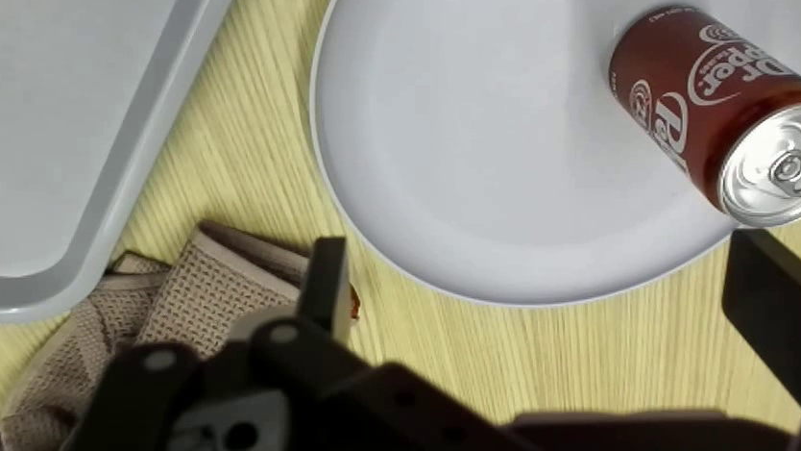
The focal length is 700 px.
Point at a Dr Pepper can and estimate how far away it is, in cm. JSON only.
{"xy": [732, 117], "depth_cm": 25.5}
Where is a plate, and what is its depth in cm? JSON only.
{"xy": [456, 84], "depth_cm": 34.0}
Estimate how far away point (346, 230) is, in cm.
38.7
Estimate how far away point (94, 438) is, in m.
0.088
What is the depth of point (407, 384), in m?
0.092
